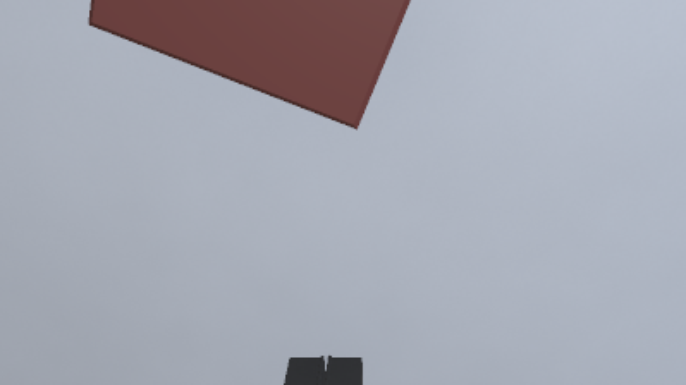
In its own camera frame, must the tool tip rise or drop to point straight at pixel (525,287)? In the picture, up.
Distance between end-effector fingertips and pixel (637,219)? [cm] Roughly is fine. That's about 8 centimetres.
fingertips to pixel (184,145), full move in tool frame pls
[cm] Roughly is fine. Roughly 3 centimetres left, 6 centimetres up and 1 centimetre forward.
What lateral correction lines the TCP up with pixel (525,287)? [cm] Roughly is fine. My estimate is 5 centimetres right.
